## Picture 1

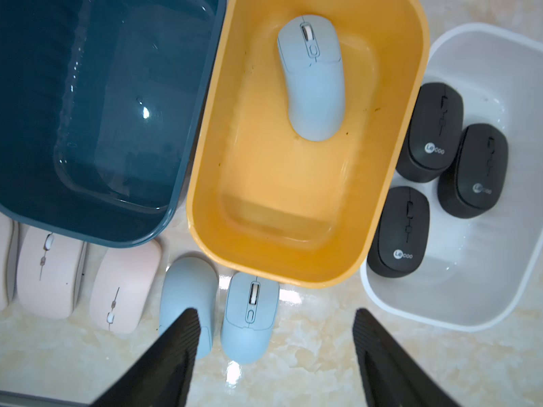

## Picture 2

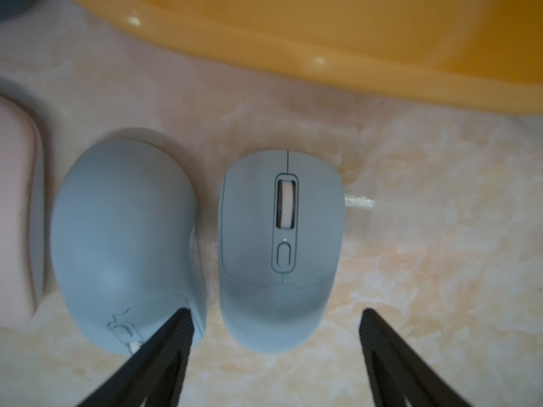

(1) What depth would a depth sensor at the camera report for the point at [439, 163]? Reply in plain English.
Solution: Seen from the camera, the point at [439, 163] lies at a depth of 12.2 centimetres.
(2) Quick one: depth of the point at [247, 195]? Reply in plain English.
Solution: Along the camera's viewing axis, the point at [247, 195] is 9.2 centimetres out.
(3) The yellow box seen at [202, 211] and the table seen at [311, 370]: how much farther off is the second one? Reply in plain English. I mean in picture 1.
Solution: Behind the yellow box seen at [202, 211], at a greater camera distance, sits the table seen at [311, 370], by 8.0 centimetres.
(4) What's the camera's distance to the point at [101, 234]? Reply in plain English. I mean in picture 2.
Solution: From where the picture was taken, the point at [101, 234] is about 9.3 centimetres away.
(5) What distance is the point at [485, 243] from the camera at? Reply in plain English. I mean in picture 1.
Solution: Judging by eye, the point at [485, 243] is 24.9 centimetres from the camera.
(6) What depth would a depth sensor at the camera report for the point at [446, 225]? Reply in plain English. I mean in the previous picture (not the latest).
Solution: From the lens, the point at [446, 225] is about 26.5 centimetres away.
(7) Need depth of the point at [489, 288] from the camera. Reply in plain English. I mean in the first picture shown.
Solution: The distance between the lens and the point at [489, 288] is 23.6 centimetres.
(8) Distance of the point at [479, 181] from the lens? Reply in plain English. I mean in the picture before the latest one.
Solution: The point at [479, 181] lies at roughly 22.9 centimetres from the camera.
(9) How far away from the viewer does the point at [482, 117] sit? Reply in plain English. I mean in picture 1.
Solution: The distance between the lens and the point at [482, 117] is 24.8 centimetres.
